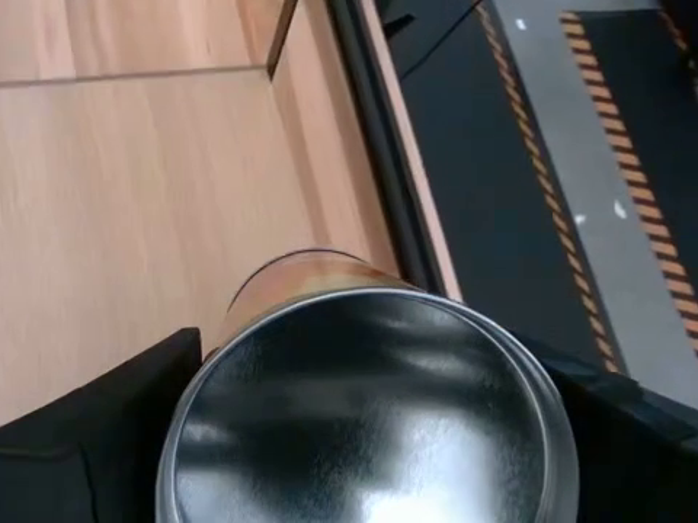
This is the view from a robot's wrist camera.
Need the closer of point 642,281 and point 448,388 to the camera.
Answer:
point 448,388
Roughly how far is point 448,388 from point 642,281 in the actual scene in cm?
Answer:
154
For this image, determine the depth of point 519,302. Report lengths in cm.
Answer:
125
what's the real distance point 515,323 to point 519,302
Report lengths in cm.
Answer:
6
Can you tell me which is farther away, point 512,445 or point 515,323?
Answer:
point 515,323
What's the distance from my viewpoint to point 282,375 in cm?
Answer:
8
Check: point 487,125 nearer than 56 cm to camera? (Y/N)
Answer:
N
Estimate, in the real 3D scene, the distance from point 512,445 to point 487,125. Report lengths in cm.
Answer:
140
